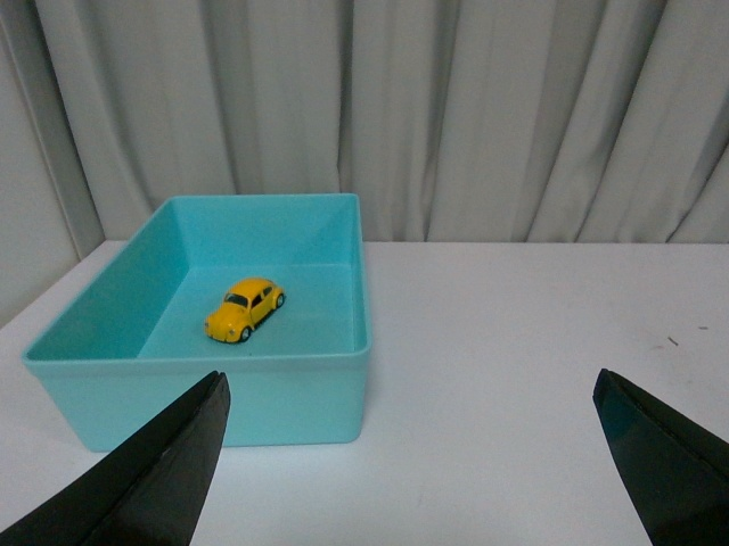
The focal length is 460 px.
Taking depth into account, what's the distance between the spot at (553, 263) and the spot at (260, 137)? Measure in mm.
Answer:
Roughly 460 mm.
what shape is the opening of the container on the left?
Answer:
roughly rectangular
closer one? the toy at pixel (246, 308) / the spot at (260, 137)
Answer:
Going with the toy at pixel (246, 308).
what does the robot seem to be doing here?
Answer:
it looks like it's either picking a small toy car out of a bin or has just put it in.
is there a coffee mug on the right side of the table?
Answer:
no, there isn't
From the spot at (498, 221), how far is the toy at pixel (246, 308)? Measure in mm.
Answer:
Best guess: 370 mm.
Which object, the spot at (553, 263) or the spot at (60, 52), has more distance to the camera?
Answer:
The spot at (553, 263), I'd say.
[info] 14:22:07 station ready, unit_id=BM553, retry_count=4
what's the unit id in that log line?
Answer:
BM553
